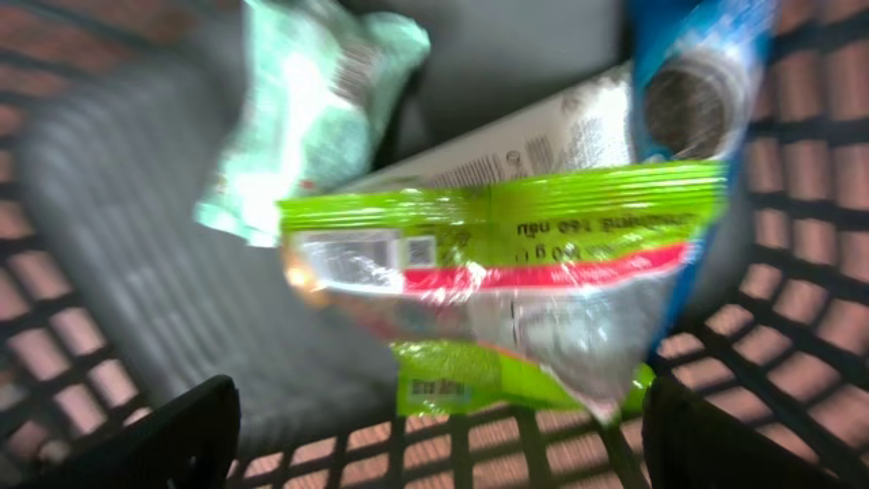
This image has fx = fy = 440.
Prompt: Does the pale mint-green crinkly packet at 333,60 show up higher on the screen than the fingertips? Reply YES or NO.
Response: YES.

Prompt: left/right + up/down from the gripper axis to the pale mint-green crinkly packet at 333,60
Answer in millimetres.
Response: Left: 43 mm, up: 61 mm.

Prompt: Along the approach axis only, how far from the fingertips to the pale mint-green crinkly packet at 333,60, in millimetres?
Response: Roughly 132 mm.

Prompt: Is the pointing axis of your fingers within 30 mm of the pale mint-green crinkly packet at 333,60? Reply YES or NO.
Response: NO.

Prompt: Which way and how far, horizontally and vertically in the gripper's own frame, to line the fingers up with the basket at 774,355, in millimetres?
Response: Right: 154 mm, down: 59 mm.

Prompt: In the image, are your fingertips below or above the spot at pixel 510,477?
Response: Above.

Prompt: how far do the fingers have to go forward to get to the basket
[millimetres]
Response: Roughly 85 mm.

